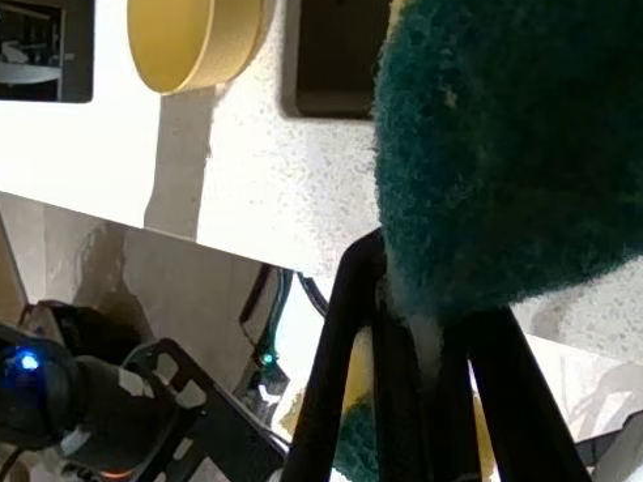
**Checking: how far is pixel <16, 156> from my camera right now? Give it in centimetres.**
approx. 95.3 centimetres

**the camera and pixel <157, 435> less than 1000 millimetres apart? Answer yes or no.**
yes

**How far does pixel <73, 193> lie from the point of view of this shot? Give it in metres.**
approx. 0.833 metres

